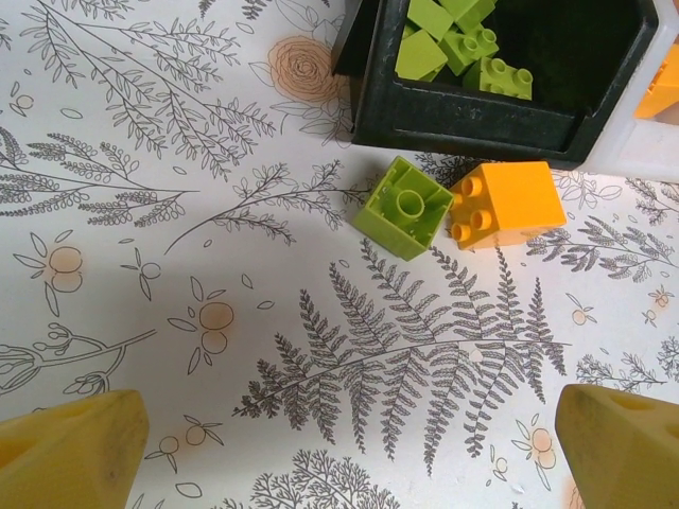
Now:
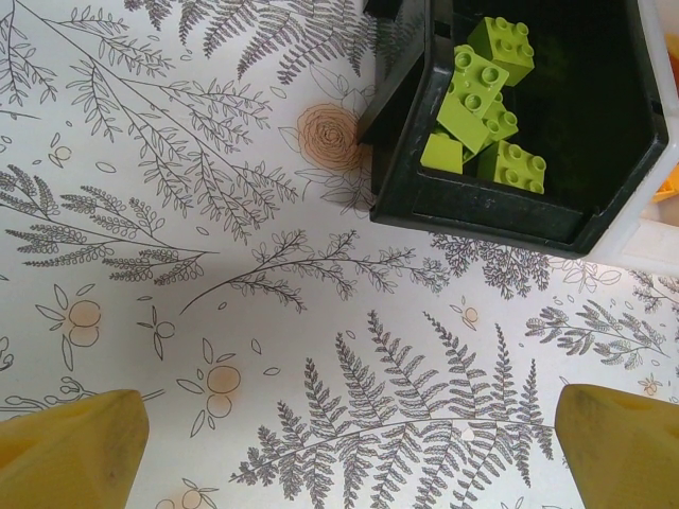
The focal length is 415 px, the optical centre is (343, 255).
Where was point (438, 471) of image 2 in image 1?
[448, 393]
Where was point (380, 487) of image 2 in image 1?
[389, 412]
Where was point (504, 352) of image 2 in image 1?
[506, 272]
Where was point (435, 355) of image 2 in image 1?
[434, 279]
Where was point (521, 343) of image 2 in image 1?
[523, 262]
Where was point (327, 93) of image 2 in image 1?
[296, 26]
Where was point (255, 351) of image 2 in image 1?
[246, 286]
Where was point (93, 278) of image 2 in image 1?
[71, 224]
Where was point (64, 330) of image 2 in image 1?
[45, 277]
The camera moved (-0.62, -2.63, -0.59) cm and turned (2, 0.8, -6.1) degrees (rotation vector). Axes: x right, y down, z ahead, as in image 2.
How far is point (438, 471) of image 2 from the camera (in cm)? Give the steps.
In image 1: (448, 393)
Lens distortion: small
Without the rotation = (448, 393) rotated by (-2, -0.8, 6.1) degrees = (427, 419)
Shift in y = 419 - 471 = -52 px
Pixels from centre = 419 - 255 = 164 px
Depth = (focal length * move down - pixels from centre * move ahead) / shift = (415 * (-2.63) - 164 * (-0.59)) / (-52) = (-1091.45 - (-96.76)) / (-52) = -994.69 / (-52) = 19.1 cm
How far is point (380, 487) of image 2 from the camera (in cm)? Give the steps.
In image 1: (389, 412)
Lens distortion: small
Without the rotation = (389, 412) rotated by (-2, -0.8, 6.1) degrees = (366, 432)
Shift in y = 432 - 487 = -55 px
Pixels from centre = 432 - 255 = 177 px
Depth = (focal length * move down - pixels from centre * move ahead) / shift = (415 * (-2.63) - 177 * (-0.59)) / (-55) = (-1091.45 - (-104.43)) / (-55) = -987.02 / (-55) = 17.9 cm
